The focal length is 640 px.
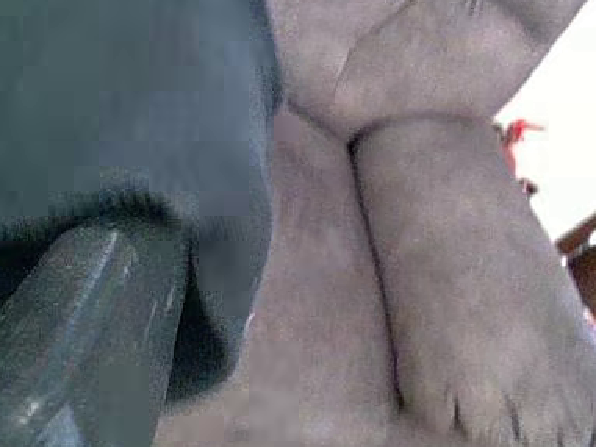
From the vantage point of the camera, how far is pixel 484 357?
67.7 centimetres

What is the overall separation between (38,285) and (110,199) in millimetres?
15

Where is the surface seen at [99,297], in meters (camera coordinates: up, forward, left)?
(-0.008, 0.064, 0.020)

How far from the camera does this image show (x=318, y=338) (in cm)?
67.2

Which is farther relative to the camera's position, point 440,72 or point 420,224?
point 440,72

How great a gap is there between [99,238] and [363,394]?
650 millimetres

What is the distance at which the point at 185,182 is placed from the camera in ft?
0.290

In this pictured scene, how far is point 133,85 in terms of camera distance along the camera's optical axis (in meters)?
0.091

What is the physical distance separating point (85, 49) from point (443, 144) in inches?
35.29

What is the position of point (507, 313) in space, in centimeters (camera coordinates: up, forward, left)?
(-10.2, 71.6, -23.8)

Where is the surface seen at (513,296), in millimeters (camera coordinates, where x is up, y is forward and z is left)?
(-85, 739, -253)

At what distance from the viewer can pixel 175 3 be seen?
100mm

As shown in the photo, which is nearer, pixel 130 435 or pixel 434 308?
pixel 130 435

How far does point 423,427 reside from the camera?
2.332 ft

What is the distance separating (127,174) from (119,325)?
2.2cm

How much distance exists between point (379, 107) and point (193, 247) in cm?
90.5

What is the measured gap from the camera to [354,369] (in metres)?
0.689

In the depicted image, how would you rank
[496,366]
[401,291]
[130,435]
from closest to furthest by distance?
[130,435]
[496,366]
[401,291]

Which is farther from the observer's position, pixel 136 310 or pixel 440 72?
pixel 440 72

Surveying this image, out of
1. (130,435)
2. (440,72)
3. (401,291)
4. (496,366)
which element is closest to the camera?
(130,435)

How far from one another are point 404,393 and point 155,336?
674 millimetres

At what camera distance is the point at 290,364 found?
2.093 feet

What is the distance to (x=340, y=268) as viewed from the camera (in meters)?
0.764
